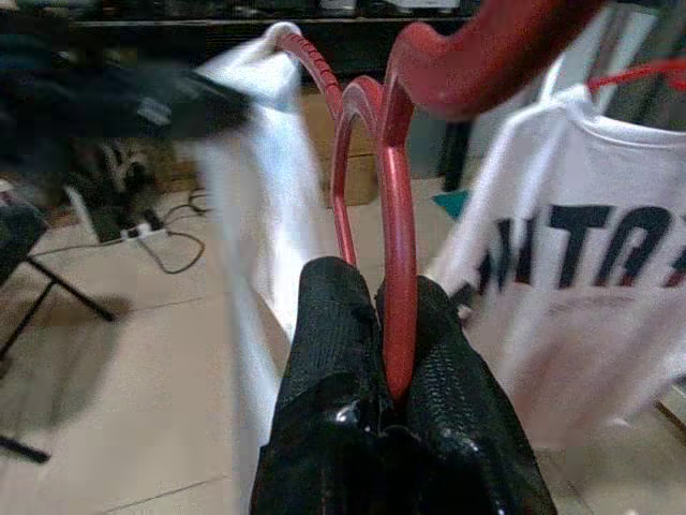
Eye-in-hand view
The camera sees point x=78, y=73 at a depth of 176 mm.
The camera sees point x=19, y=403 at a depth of 988 mm.
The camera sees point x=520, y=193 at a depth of 470 mm.
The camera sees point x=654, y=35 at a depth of 1038 mm.
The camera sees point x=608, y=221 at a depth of 477 mm.
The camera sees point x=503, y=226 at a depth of 487 mm.
